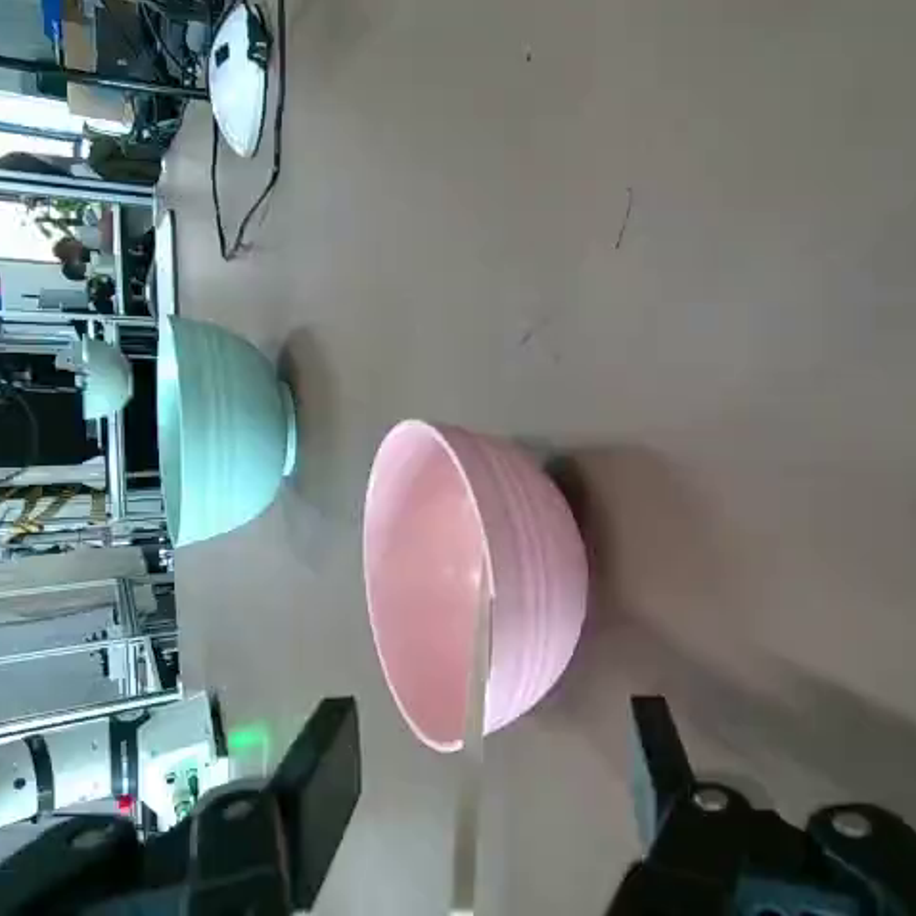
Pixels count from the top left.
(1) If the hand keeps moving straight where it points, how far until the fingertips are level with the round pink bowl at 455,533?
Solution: 0.166 m.
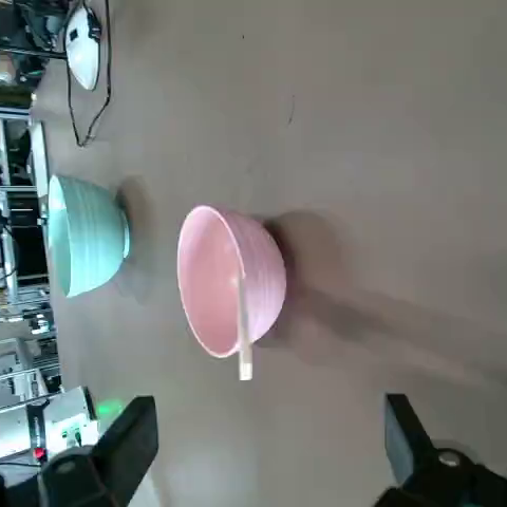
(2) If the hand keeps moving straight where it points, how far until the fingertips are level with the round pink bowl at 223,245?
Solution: 0.214 m.
